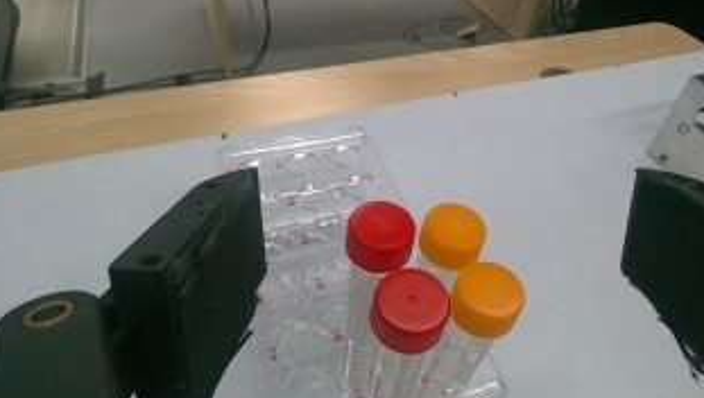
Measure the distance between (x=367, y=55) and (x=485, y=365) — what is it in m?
1.740

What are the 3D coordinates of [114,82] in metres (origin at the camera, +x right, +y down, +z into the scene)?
(-0.737, -0.366, 1.590)

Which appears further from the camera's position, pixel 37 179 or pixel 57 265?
pixel 37 179

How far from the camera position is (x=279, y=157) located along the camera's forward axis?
25.3cm

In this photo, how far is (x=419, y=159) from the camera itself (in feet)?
1.194

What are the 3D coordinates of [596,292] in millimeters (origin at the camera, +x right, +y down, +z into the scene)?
(149, 57, 287)

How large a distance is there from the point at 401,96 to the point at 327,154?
0.736 feet

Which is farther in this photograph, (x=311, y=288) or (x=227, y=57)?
(x=227, y=57)

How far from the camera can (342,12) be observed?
6.743ft

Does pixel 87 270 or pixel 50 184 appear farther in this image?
pixel 50 184

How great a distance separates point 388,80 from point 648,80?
0.868ft

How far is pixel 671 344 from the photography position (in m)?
0.264

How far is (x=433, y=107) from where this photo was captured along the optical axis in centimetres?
41.1

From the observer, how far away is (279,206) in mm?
230

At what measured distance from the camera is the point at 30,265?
11.24 inches

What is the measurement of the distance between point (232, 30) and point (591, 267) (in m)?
1.756

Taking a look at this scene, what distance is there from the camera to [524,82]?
0.449 meters

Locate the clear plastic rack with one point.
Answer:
[308, 247]
